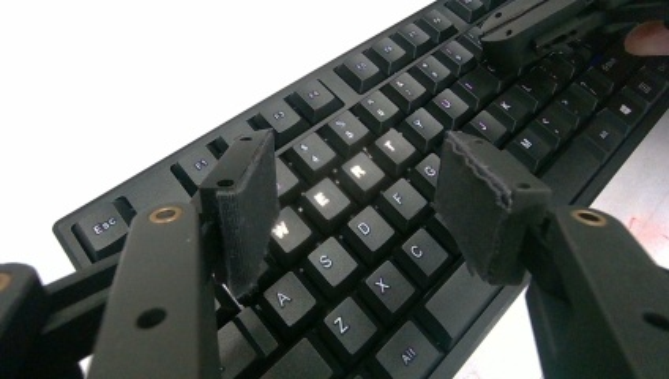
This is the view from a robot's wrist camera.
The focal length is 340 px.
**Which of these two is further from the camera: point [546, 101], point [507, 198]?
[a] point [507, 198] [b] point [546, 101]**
[b] point [546, 101]

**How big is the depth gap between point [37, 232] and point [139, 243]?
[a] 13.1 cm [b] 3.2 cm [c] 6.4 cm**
[c] 6.4 cm

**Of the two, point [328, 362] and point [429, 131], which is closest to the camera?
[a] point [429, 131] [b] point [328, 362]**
[b] point [328, 362]

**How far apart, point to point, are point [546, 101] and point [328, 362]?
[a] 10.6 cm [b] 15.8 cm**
[b] 15.8 cm

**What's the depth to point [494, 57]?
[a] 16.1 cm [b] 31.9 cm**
[a] 16.1 cm

